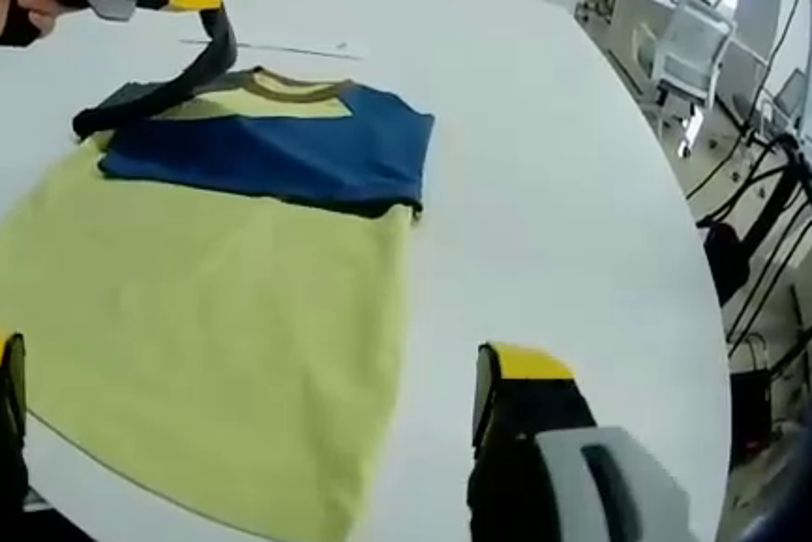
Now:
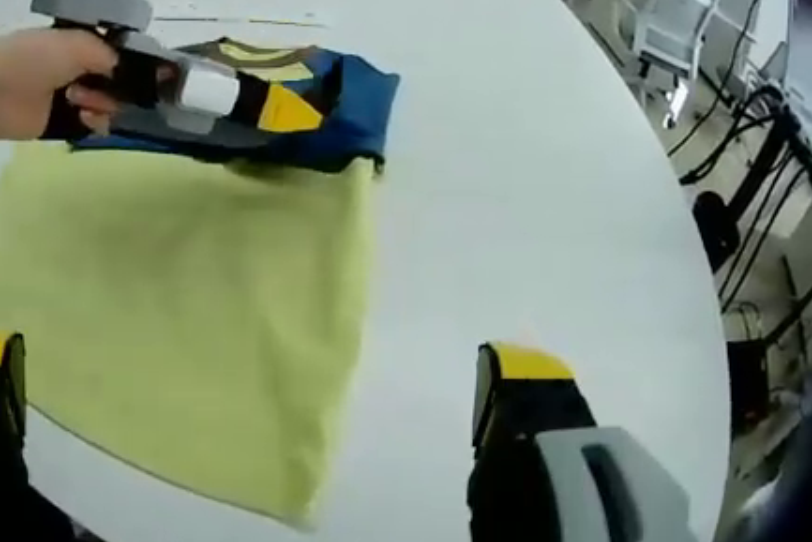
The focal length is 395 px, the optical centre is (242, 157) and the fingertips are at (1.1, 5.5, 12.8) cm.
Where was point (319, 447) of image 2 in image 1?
[357, 489]
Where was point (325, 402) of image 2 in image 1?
[363, 447]
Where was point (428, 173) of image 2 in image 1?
[459, 217]
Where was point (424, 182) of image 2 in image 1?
[456, 227]
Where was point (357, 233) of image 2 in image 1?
[395, 280]
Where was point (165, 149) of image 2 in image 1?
[201, 183]
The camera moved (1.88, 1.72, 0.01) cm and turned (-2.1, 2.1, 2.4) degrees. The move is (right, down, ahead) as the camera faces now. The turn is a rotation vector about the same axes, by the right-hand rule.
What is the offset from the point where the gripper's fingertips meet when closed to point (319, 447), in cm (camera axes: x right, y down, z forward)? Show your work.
Same point in image 1: (357, 489)
Lens distortion: too large to triangulate
Estimated depth ≈ 14.8 cm
Right of the camera ≈ 3.7 cm
Down from the camera ≈ 13.8 cm
From the fingertips = (right, down, depth) − fingertips = (3.7, 13.8, 14.8) − (1.1, 5.5, 12.8) = (2.6, 8.3, 2.0) cm
Is that point where the fingertips would close? no
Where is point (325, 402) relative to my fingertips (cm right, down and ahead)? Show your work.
Same point in image 1: (363, 447)
Lens distortion: too large to triangulate
Estimated depth ≈ 16.5 cm
Right of the camera ≈ 4.1 cm
Down from the camera ≈ 12.1 cm
From the fingertips = (right, down, depth) − fingertips = (4.1, 12.1, 16.5) − (1.1, 5.5, 12.8) = (3.0, 6.6, 3.7) cm
Is that point where the fingertips would close? no
